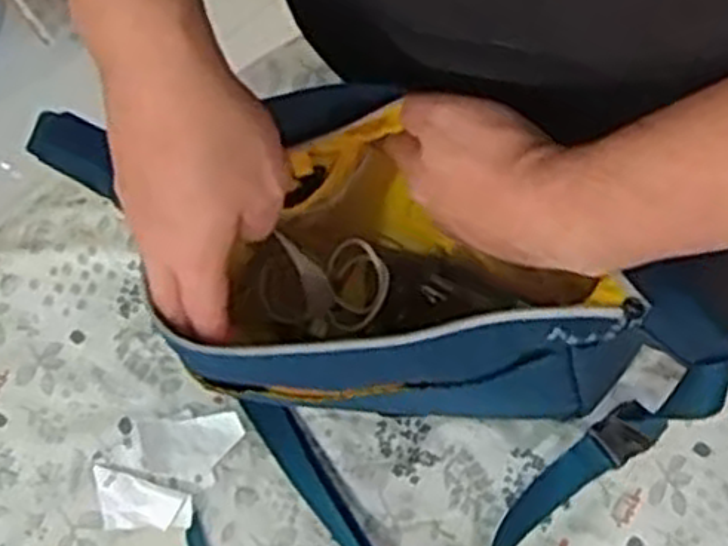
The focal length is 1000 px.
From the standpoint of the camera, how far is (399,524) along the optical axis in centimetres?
65.9

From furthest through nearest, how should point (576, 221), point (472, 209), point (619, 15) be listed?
1. point (472, 209)
2. point (576, 221)
3. point (619, 15)

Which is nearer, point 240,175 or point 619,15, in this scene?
point 619,15

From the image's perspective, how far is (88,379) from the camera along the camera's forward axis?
697 mm

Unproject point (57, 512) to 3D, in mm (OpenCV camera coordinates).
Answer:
(-205, 161, 676)

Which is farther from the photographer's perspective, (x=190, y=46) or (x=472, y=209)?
(x=472, y=209)

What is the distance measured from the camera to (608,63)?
370mm

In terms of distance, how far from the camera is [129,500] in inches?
26.27

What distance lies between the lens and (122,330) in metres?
0.707

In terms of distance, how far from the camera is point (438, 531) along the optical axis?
25.82 inches

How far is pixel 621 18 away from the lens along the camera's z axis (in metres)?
0.341

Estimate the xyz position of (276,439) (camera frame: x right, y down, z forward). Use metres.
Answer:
(-0.059, 0.114, 0.678)

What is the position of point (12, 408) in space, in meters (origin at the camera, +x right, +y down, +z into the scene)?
(-0.241, 0.094, 0.699)

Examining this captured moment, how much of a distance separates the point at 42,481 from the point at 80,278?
0.470ft

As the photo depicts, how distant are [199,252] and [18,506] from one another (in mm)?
314

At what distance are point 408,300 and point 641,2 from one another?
12.98 inches

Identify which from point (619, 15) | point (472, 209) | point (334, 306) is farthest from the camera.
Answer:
point (334, 306)

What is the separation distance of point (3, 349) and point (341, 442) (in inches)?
9.73

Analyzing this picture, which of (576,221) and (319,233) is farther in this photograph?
(319,233)

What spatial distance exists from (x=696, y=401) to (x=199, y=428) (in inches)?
13.82

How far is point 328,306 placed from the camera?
664 millimetres

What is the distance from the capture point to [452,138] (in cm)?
46.6

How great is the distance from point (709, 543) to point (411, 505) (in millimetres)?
196
